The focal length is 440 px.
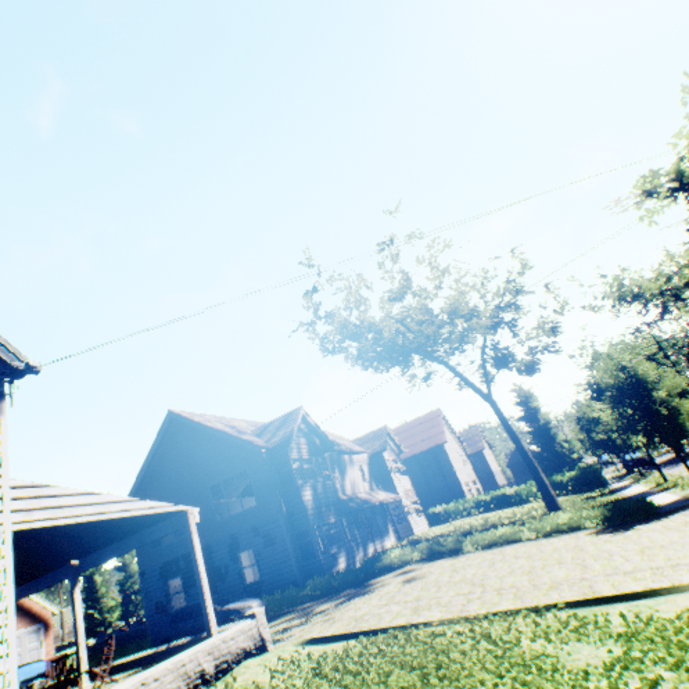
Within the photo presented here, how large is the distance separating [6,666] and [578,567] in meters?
12.9

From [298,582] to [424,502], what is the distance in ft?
93.8

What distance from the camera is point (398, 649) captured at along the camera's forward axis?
369 inches

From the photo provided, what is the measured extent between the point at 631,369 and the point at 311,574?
1765cm

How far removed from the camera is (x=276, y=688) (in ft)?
29.3

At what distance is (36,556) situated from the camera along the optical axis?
10.8m

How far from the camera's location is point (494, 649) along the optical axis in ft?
27.0

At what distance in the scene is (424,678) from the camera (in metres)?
7.76

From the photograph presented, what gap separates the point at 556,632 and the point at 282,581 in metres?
15.7

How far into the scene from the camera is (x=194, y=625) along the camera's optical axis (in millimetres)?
17367

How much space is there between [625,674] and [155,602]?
2446 centimetres

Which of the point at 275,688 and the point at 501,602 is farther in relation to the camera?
the point at 501,602

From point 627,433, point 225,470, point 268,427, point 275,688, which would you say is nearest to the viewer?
point 275,688

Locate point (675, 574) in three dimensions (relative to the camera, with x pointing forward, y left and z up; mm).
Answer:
(9681, -6699, -4723)

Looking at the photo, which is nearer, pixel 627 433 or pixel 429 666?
pixel 429 666

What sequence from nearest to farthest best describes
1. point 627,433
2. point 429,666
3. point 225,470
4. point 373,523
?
1. point 429,666
2. point 627,433
3. point 225,470
4. point 373,523

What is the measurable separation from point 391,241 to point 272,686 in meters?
21.7

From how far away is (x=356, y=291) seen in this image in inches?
1262

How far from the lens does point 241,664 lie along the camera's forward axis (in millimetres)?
10764

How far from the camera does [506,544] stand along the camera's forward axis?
19130 millimetres

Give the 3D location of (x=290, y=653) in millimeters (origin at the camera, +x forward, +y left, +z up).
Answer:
(10700, 1370, -7549)

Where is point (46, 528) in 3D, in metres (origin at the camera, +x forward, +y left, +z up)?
(8.63, 6.17, -3.82)

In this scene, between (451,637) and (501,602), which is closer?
(451,637)
